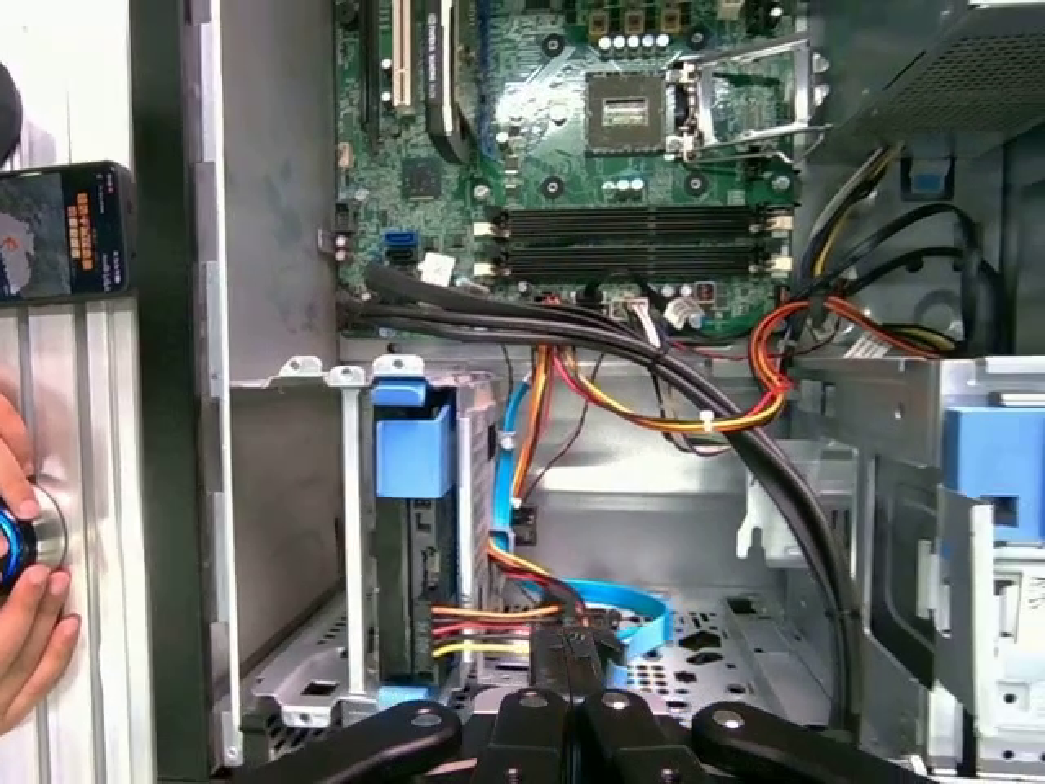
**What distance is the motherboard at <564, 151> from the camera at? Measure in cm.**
Roughly 34.4 centimetres

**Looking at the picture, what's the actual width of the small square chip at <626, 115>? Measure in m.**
Roughly 0.041 metres

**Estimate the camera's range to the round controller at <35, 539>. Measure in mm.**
Roughly 390 millimetres

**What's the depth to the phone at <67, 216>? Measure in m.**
Roughly 0.380 metres

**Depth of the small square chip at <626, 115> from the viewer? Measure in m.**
Roughly 0.338 metres

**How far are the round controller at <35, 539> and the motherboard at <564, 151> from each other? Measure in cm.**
Roughly 39.0 centimetres

